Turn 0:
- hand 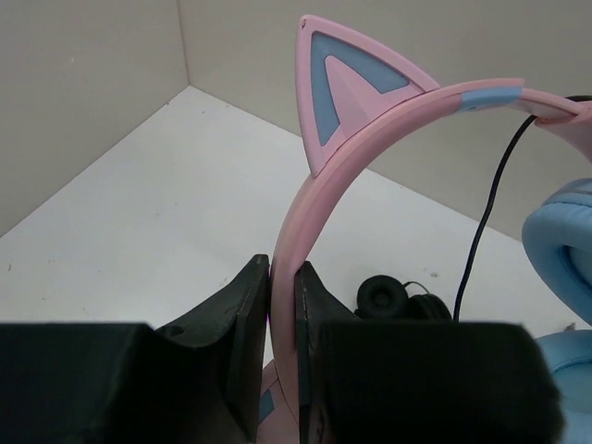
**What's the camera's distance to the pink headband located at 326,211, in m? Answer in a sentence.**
The range from the camera to the pink headband located at 326,211 is 0.130 m.

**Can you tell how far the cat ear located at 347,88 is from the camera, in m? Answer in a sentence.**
From the viewpoint of this photo, the cat ear located at 347,88 is 0.131 m away.

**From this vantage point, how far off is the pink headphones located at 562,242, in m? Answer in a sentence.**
The distance from the camera to the pink headphones located at 562,242 is 0.163 m.

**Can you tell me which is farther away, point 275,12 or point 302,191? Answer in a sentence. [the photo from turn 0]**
Seen from the camera, of point 275,12 and point 302,191 the further one is point 275,12.

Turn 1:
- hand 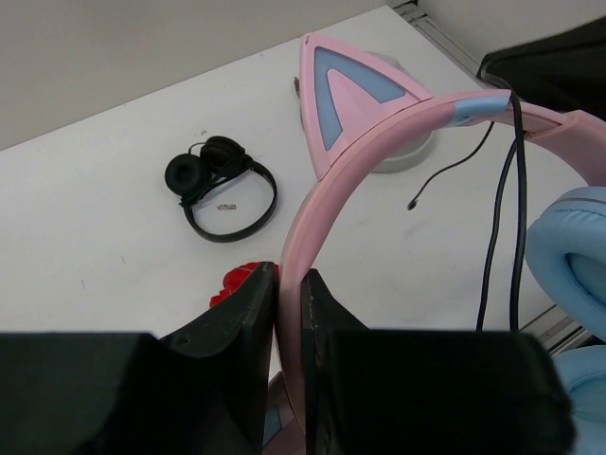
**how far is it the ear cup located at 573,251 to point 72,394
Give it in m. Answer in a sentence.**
Between the ear cup located at 573,251 and point 72,394, the distance is 0.191 m.

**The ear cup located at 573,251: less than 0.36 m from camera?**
Yep.

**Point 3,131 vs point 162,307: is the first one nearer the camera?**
Nope.

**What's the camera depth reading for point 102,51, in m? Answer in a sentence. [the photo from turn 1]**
From where the picture was taken, point 102,51 is about 0.608 m away.

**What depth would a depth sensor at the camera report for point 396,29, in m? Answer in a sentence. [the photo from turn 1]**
The camera sees point 396,29 at a depth of 0.813 m.

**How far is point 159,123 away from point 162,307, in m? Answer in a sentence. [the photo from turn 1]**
Between point 159,123 and point 162,307, the distance is 0.350 m.

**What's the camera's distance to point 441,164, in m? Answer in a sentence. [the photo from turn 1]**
Measured from the camera, point 441,164 is 0.643 m away.

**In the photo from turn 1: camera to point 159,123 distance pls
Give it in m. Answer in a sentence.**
The distance between the lens and point 159,123 is 0.682 m.

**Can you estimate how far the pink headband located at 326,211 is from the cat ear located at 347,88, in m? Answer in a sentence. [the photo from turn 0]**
In the real scene, the cat ear located at 347,88 and the pink headband located at 326,211 are separated by 0.045 m, point to point.

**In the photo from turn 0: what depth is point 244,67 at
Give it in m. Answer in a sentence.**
Measured from the camera, point 244,67 is 0.632 m away.

